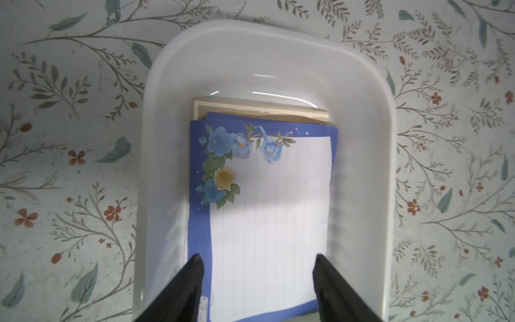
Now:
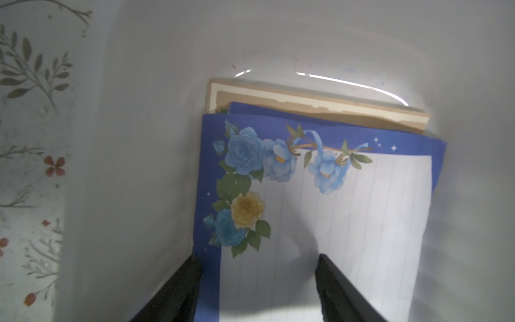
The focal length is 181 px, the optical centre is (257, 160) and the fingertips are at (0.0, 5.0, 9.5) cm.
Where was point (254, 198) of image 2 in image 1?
[228, 170]
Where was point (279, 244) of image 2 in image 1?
[246, 198]
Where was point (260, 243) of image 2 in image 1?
[234, 198]
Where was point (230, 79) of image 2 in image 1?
[207, 97]
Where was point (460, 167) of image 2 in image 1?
[348, 141]
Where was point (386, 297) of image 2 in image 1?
[314, 223]
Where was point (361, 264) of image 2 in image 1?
[296, 204]
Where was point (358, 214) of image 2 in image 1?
[291, 174]
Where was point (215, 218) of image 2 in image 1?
[203, 186]
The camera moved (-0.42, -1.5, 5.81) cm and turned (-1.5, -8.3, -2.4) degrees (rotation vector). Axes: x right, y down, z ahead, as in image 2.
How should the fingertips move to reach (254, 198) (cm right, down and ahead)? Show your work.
In image 1: (228, 170)
Lens distortion: small
With the camera's turn undone = (228, 170) rotated by (1.5, 8.3, 2.4) degrees = (254, 164)
Parallax in y = 164 − 198 = -34 px
Pixels from centre = 164 − 160 = 4 px
Depth = (focal length × move down − pixels from centre × move ahead) / parallax = (181 × (-1.5) − 4 × 5.81) / (-34) = (-271.5 − 23.24) / (-34) = -294.74 / (-34) = 8.7 cm
Right of the camera = (x − centre x) × depth / focal length = (254 − 257) × 8.7 / 181 = -0.1 cm
Down from the camera = (y − centre y) × depth / focal length = (198 − 160) × 8.7 / 181 = 1.8 cm
From the fingertips = (right, down, depth) − fingertips = (-0.1, 1.8, 8.7) − (0.0, 5.0, 9.5) = (-0.1, -3.2, -0.8) cm
Is that point where the fingertips would close? no
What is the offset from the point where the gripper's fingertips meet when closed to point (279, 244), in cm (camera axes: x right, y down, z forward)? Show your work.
In image 1: (246, 198)
Lens distortion: small
With the camera's turn undone = (246, 198) rotated by (1.5, 8.3, 2.4) degrees = (271, 193)
Parallax in y = 193 − 244 = -51 px
Pixels from centre = 193 − 160 = 33 px
Depth = (focal length × move down − pixels from centre × move ahead) / parallax = (181 × (-1.5) − 33 × 5.81) / (-51) = (-271.5 − 191.73) / (-51) = -463.23 / (-51) = 9.1 cm
Right of the camera ≈ 1.1 cm
Down from the camera ≈ 4.0 cm
From the fingertips = (right, down, depth) − fingertips = (1.1, 4.0, 9.1) − (0.0, 5.0, 9.5) = (1.1, -1.0, -0.4) cm
Is that point where the fingertips would close? maybe
